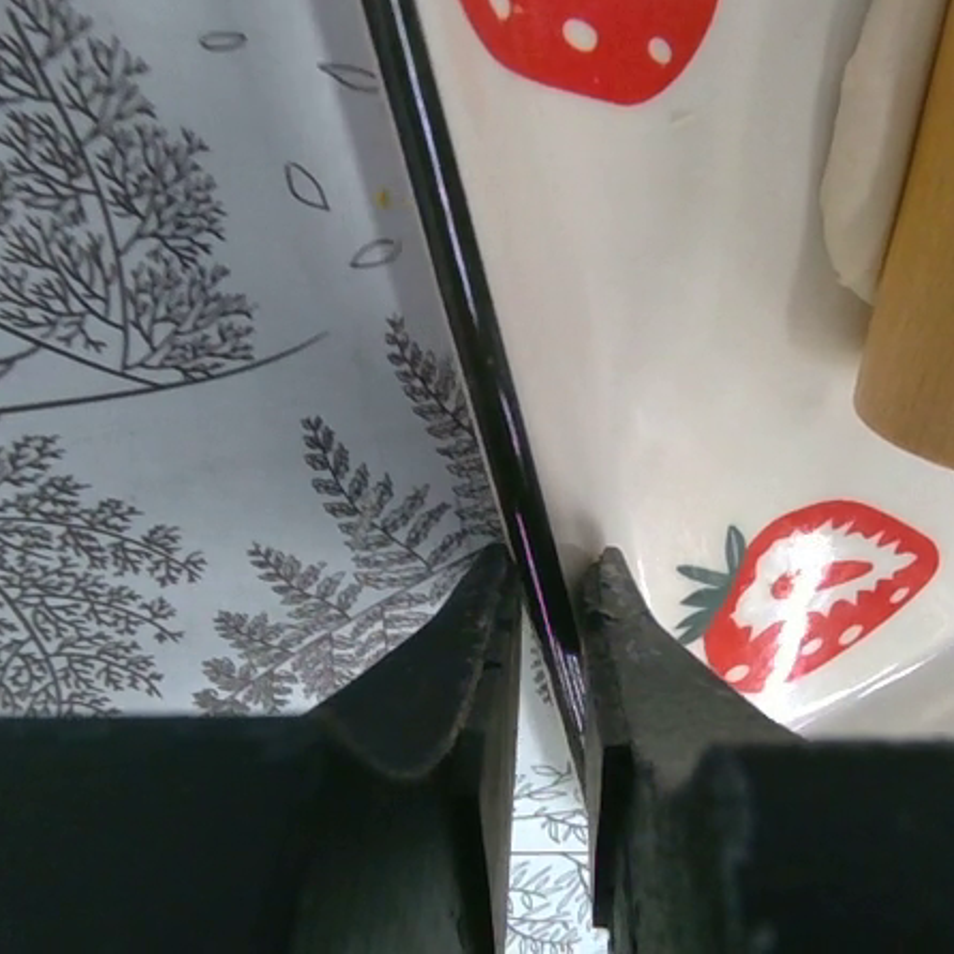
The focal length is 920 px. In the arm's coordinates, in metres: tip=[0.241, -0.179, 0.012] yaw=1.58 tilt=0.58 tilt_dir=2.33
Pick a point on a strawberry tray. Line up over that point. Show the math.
Strawberry tray: pixel (676, 356)
Where the gripper would land: (546, 564)
Gap right in the picture: about 0.023 m
Gap up in the picture: about 0.031 m
Picture right, in the arm's axes = (cos(yaw), sin(yaw)) = (cos(1.58), sin(1.58)) = (-0.009, 1.000)
Picture up, in the arm's axes = (-sin(yaw), cos(yaw)) = (-1.000, -0.009)
Move = gap right * picture right + gap up * picture up = 0.023 * (-0.009, 1.000) + 0.031 * (-1.000, -0.009) = (-0.031, 0.023) m
Target = tip + move = (0.241, -0.179) + (-0.031, 0.023) = (0.210, -0.156) m
Distance to move = sqrt((-0.031)^2 + 0.023^2) = 0.039 m
Lined up before the move (within 0.02 m)? 0.039 >= 0.02, so no
